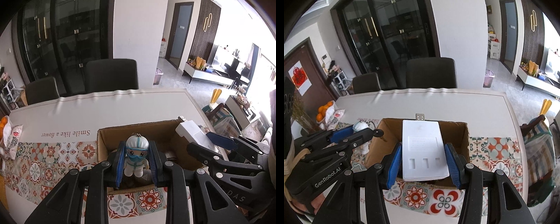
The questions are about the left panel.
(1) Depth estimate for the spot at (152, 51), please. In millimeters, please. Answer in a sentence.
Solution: From the lens, the spot at (152, 51) is about 1176 mm away.
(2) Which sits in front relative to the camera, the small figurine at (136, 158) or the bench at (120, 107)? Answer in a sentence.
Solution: Of the two, the small figurine at (136, 158) and the bench at (120, 107), the one nearest the camera is the small figurine.
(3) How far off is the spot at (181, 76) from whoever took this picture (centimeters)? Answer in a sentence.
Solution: Relative to the camera, the spot at (181, 76) sits at a depth of 235.7 cm.
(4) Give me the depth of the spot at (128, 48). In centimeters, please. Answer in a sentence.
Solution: The spot at (128, 48) is at a depth of 108.1 cm.
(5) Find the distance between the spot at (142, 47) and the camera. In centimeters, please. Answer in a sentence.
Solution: In this image, the depth of the spot at (142, 47) is roughly 111.2 cm.
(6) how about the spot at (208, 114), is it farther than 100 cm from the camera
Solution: No.
